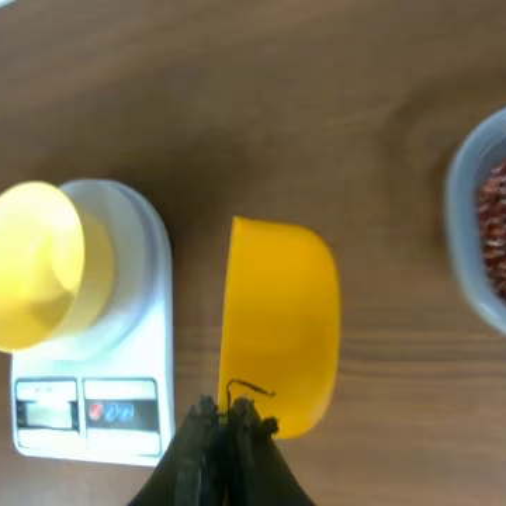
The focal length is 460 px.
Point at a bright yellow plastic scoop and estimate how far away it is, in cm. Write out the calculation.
Position in the image: (283, 300)
Edge pixels: (224, 325), (339, 333)
Size in the image = √((339 - 224)² + (333 - 325)²) = 115 px
Real size ≈ 2.9 cm
Distance from the camera = focal length · real size / size in the image = 460 · 2.9 / 115 = 11.6 cm
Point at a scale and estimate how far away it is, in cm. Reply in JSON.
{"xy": [89, 378], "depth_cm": 35.2}
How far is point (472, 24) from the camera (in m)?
0.303
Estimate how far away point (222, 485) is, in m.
0.075
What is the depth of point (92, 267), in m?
0.301
